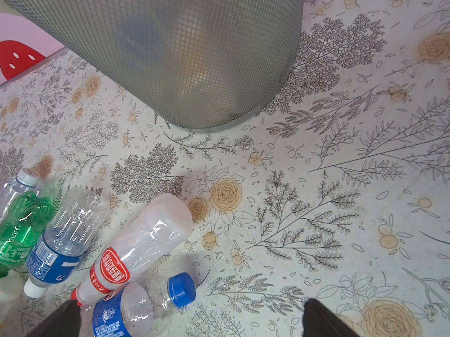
(1) If a waterline drawn on the image rose steadily from its bottom edge, which of the green soda bottle seen at (30, 213) or the white cap seen at (8, 288) would it reach last?
Solution: the green soda bottle
(2) To come at the white cap seen at (8, 288) from its side facing the gripper, should you approach it from its left or right, in the camera's view?
Solution: right
(3) Relative to the white cap seen at (8, 288), does the gripper go toward or away from it when sliding slightly right in the camera's view?
Solution: away from
